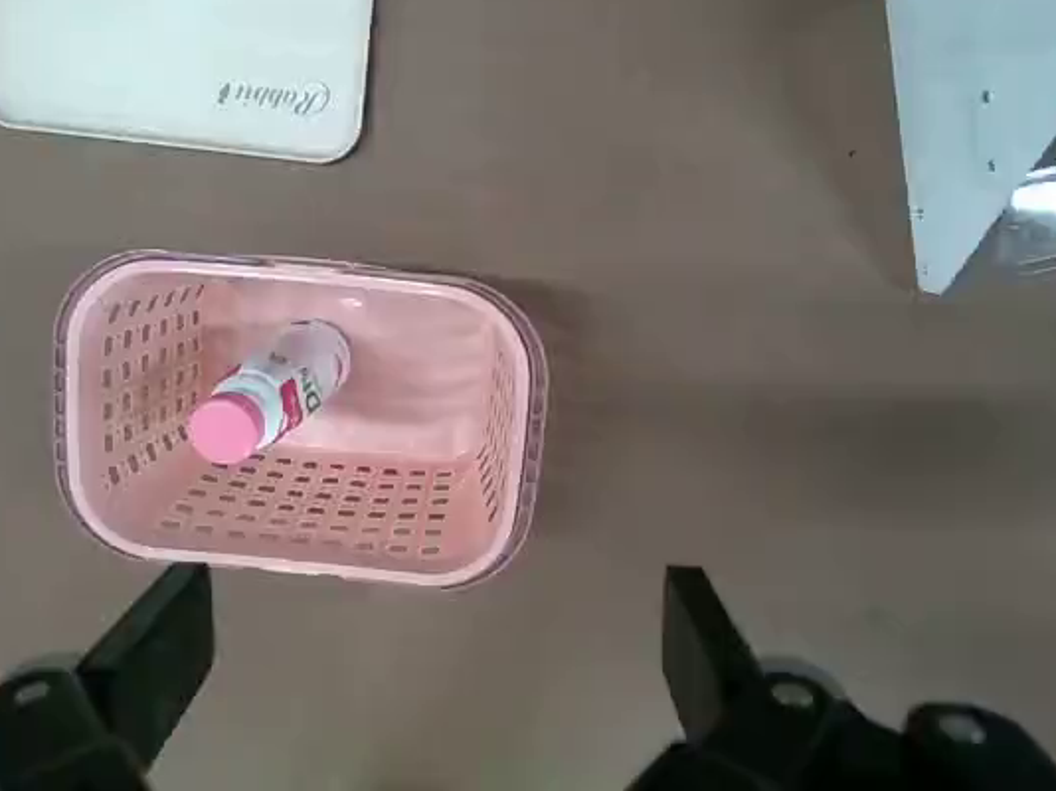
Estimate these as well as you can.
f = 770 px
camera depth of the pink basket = 60.8 centimeters
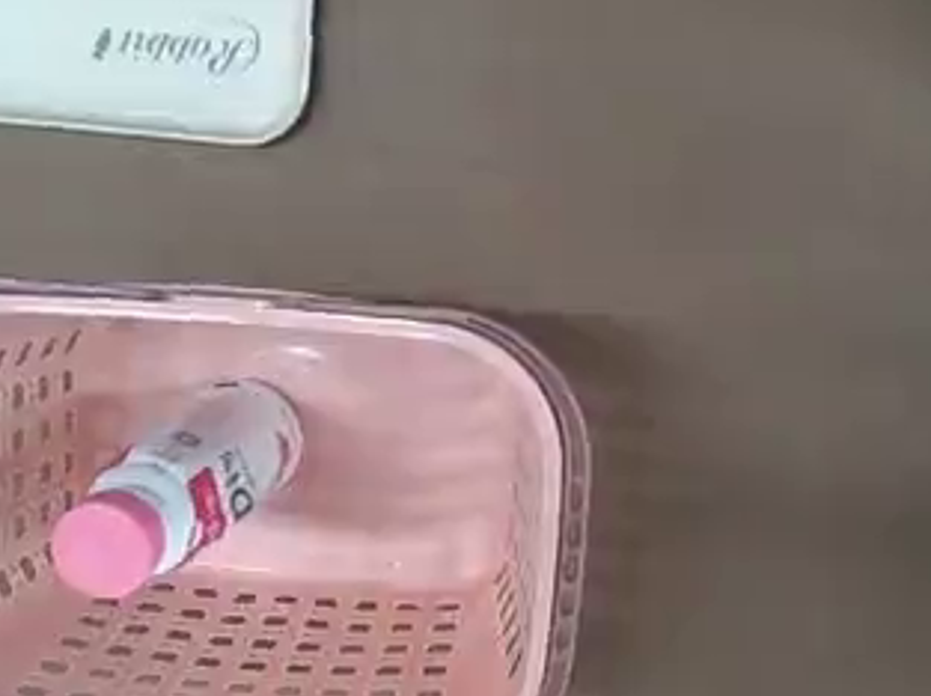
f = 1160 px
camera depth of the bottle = 48.7 centimeters
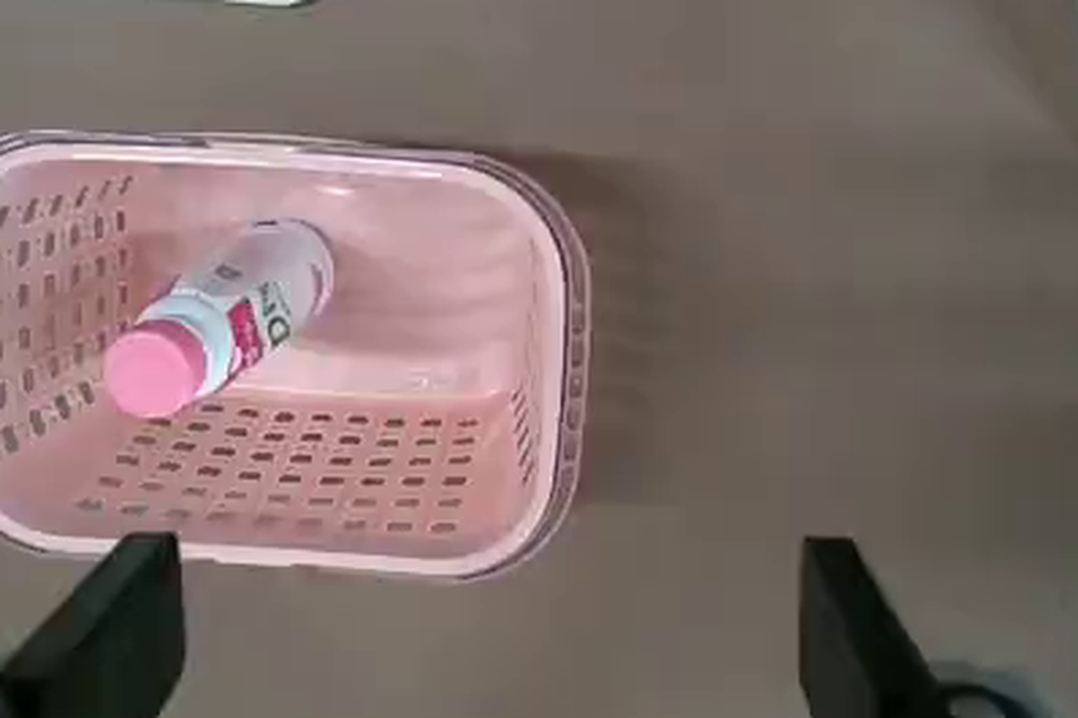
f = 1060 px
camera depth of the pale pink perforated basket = 60.6 centimeters
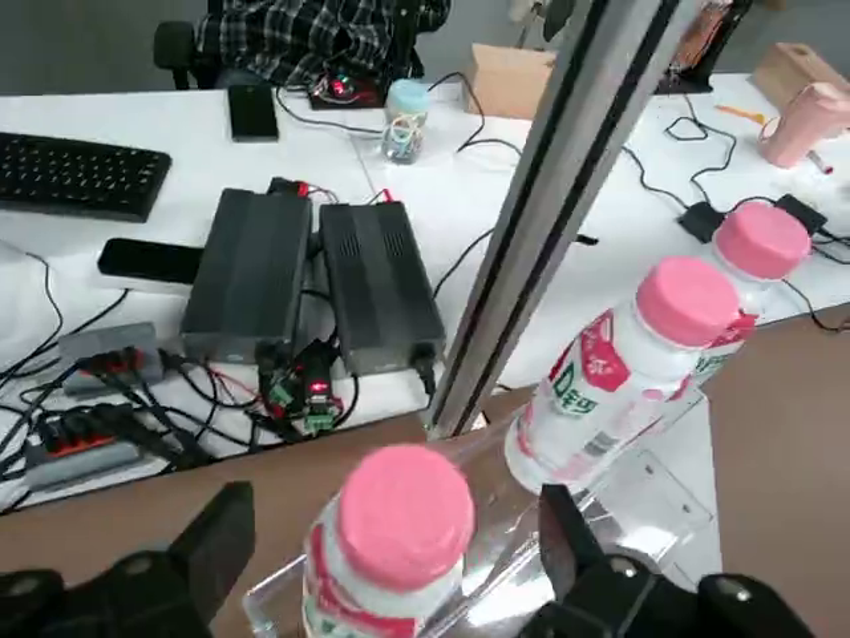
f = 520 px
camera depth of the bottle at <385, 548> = 13.8 centimeters
